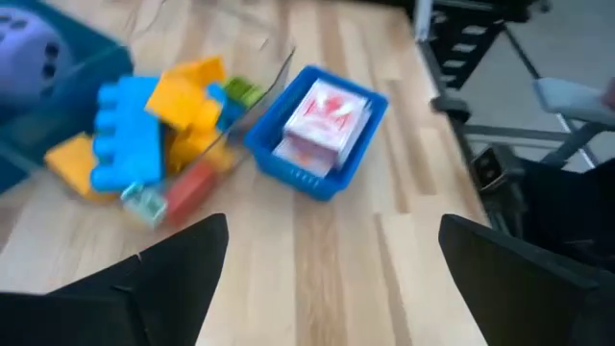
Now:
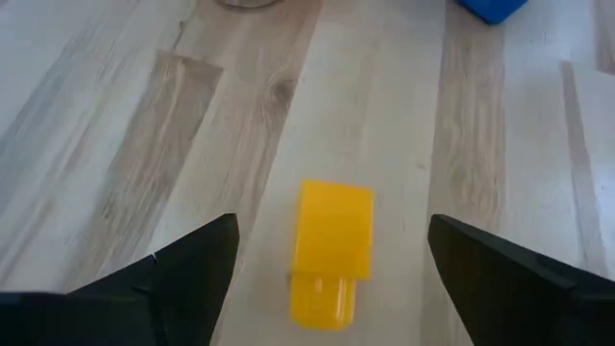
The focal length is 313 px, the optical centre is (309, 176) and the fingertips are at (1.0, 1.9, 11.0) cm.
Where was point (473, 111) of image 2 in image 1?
[319, 273]
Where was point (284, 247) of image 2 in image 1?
out of view
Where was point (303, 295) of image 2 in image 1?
out of view
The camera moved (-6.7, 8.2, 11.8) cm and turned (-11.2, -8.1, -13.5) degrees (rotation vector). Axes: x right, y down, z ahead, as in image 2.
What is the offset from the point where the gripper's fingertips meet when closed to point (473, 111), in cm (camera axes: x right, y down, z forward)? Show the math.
In image 1: (319, 273)
Lens distortion: small
With the camera's turn undone = (319, 273) rotated by (11.2, 8.1, 13.5) degrees = (347, 215)
Parallax in x = 347 - 473 = -126 px
Pixels from centre = 347 - 309 = 38 px
Depth = (focal length * move right - pixels from centre * move ahead) / parallax = (313 * (-6.7) - 38 * 11.8) / (-126) = (-2097.1 - 448.4) / (-126) = -2545.5 / (-126) = 20.2 cm
Right of the camera ~ 10.7 cm
Down from the camera ~ -4.3 cm
From the fingertips = (right, down, depth) - fingertips = (10.7, -4.3, 20.2) - (1.0, 1.9, 11.0) = (9.7, -6.2, 9.2) cm
Between the fingers? no
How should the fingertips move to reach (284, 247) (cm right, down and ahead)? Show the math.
In image 1: out of view, so can't triangulate
Depth by eye ~ 15.3 cm
Right of the camera = (x - centre x) * depth / focal length = (284 - 309) * 15.3 / 313 = -1.2 cm
Down from the camera = (y - centre y) * depth / focal length = (247 - 176) * 15.3 / 313 = 3.5 cm
From the fingertips = (right, down, depth) - fingertips = (-1.2, 3.5, 15.3) - (1.0, 1.9, 11.0) = (-2.2, 1.6, 4.3) cm
Between the fingers? no
